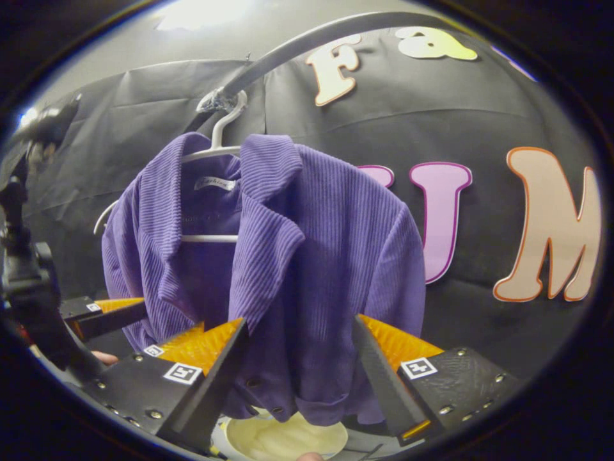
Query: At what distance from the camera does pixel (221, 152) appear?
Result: about 0.170 meters
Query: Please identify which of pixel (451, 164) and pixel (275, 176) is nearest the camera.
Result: pixel (275, 176)
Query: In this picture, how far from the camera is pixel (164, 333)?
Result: about 0.152 meters
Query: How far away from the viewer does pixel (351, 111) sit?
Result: about 0.442 meters
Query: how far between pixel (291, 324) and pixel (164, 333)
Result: about 0.141 meters
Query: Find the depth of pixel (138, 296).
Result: about 0.175 meters
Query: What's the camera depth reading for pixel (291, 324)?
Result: about 0.173 meters
